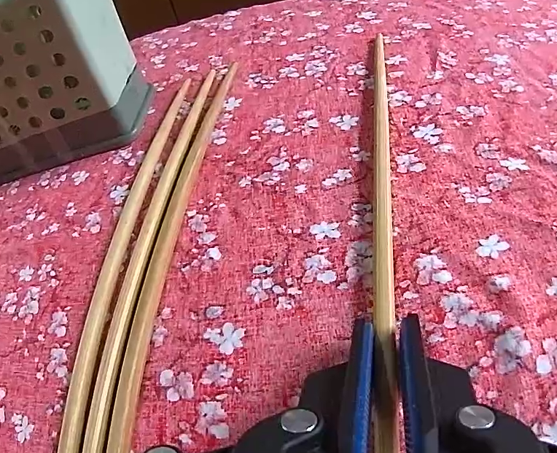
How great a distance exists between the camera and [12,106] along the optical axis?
8.41 inches

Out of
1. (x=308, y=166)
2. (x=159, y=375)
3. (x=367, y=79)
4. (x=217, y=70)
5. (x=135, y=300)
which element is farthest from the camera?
(x=217, y=70)

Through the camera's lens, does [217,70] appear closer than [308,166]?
No

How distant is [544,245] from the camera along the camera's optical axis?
5.10 inches

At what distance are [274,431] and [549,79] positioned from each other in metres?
0.207

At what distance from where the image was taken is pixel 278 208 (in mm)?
173

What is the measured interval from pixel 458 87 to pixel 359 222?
94 mm

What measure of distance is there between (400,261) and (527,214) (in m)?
0.049

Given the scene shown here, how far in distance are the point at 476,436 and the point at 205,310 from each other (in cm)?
10.3

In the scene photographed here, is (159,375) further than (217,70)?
No

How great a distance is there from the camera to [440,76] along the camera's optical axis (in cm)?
20.4

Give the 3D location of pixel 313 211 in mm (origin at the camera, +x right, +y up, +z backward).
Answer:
(13, 6, -167)

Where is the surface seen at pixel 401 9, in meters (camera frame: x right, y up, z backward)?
(0.074, 0.142, -0.262)

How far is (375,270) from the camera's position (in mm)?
140

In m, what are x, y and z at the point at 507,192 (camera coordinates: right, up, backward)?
(0.083, 0.012, -0.149)

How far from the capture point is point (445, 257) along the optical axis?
0.454 feet

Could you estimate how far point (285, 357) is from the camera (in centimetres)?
13.2

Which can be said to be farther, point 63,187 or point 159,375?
point 63,187

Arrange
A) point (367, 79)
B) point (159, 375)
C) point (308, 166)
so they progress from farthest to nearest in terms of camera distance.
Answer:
1. point (367, 79)
2. point (308, 166)
3. point (159, 375)

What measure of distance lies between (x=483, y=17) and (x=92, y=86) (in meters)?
0.230

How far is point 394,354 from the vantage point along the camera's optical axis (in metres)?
0.120

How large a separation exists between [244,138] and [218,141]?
0.014 metres

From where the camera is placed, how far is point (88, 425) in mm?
129
